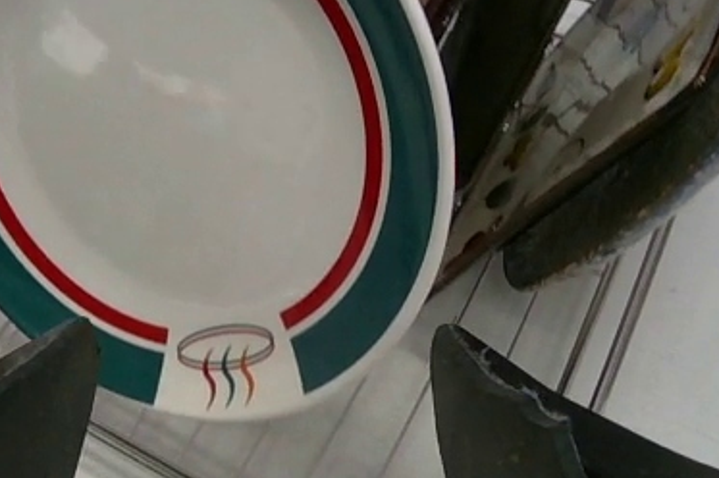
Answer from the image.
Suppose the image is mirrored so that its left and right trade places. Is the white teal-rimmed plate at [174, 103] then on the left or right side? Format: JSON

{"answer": "right"}

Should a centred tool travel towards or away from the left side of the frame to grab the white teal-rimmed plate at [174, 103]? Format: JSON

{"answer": "towards"}

